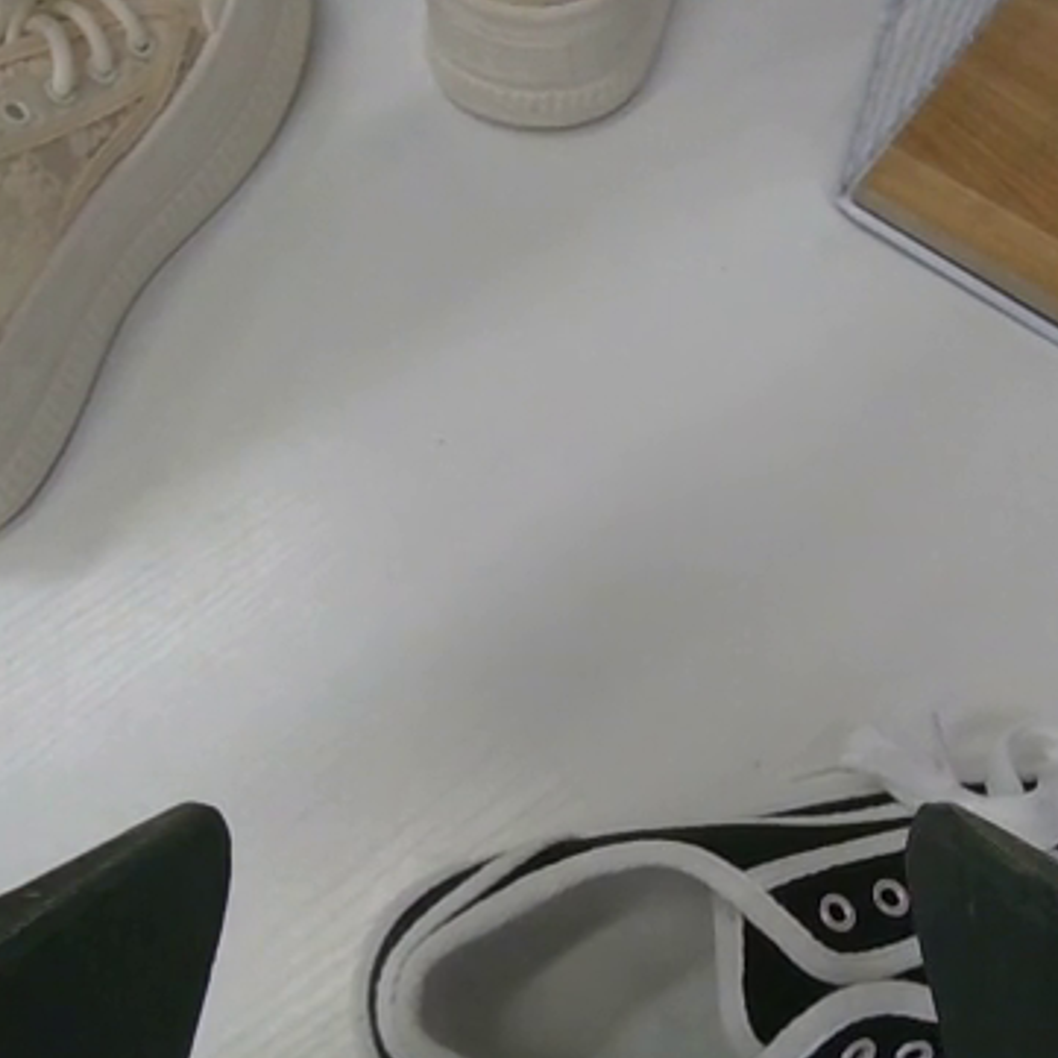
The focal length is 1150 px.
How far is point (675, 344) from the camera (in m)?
0.374
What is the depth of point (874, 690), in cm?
34.0
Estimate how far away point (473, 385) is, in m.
0.373
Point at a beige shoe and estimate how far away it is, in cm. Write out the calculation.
Position in the image: (529, 48)
Endpoints: (429, 51), (657, 51)
Apparent span = 657 - 429 = 228 px
Real span ≈ 8.0 cm
Depth = focal length * real span / apparent span = 1150 * 8.0 / 228 = 40.4 cm
